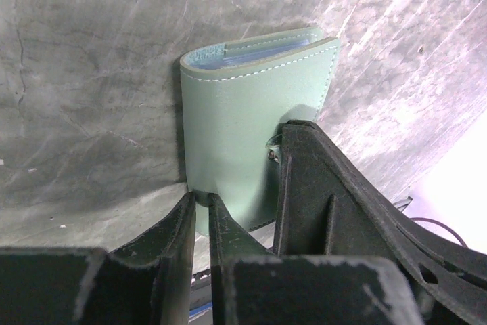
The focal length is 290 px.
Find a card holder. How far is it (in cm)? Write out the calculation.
Location: (233, 128)
Edges: (204, 191), (272, 33)
Size in the image = sqrt((272 - 204)**2 + (191 - 33)**2) = 172 px
Real size ~ 7.9 cm
Distance from the camera = focal length * real size / size in the image = 290 * 7.9 / 172 = 13.3 cm
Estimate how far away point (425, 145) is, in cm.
44.1
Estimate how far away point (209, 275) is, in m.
0.262
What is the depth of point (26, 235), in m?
0.124
